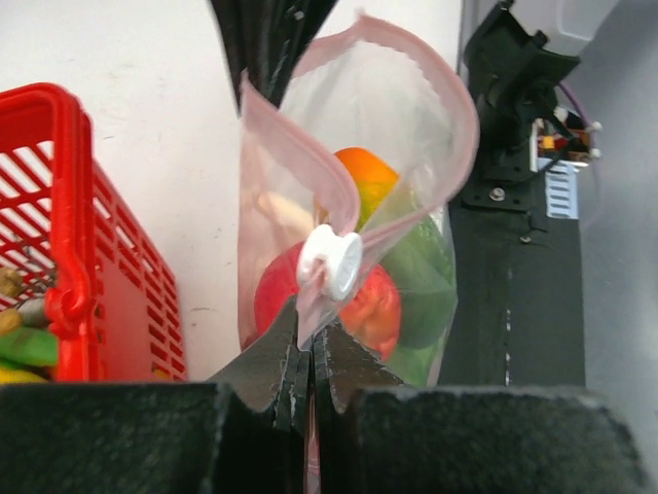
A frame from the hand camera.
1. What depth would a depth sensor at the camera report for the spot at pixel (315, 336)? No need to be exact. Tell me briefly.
I'd estimate 11 centimetres.
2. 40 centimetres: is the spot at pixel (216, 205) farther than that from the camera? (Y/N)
Y.
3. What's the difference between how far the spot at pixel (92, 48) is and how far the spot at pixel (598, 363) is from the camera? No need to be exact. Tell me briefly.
21 centimetres.
